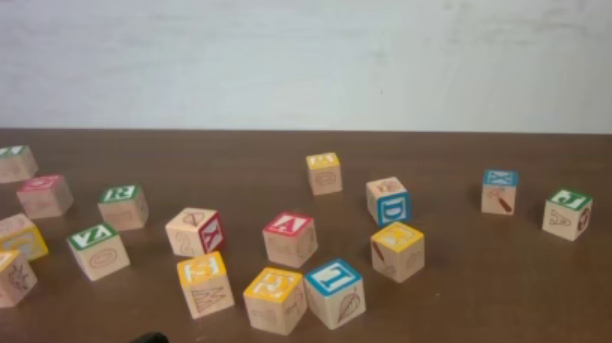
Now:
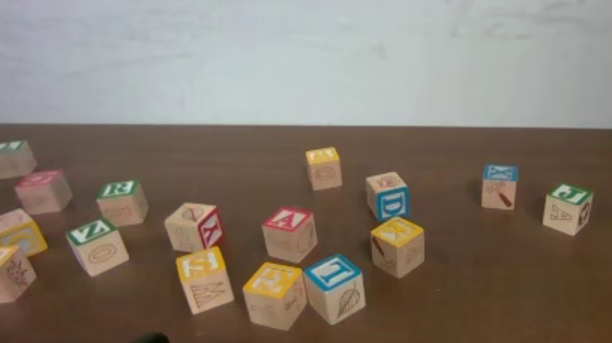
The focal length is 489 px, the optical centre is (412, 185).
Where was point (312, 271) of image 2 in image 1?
[313, 276]
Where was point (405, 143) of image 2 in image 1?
[405, 148]
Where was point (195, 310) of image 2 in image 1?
[196, 315]
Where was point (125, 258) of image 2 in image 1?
[126, 263]
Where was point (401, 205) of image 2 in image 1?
[401, 211]
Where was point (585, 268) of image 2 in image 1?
[585, 274]
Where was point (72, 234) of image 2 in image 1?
[73, 239]
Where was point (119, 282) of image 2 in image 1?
[119, 287]
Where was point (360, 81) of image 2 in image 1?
[361, 87]
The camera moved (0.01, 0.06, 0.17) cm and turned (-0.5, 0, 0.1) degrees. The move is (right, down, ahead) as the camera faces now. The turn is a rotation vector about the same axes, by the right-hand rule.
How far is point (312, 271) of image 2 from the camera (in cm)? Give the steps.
Same point in image 1: (313, 276)
Lens distortion: small
With the camera's turn undone = (313, 276) rotated by (0.5, 0, -0.1) degrees = (313, 272)
Parallax in x = 313 − 312 = 1 px, too small to triangulate
Depth by eye ≈ 33.4 cm
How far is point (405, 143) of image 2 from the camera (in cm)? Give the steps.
Same point in image 1: (405, 148)
Lens distortion: small
With the camera's turn undone = (405, 148) rotated by (0.5, 0, -0.1) degrees = (405, 144)
Parallax in y = 144 − 143 = 1 px, too small to triangulate
Depth by eye ≈ 59.2 cm
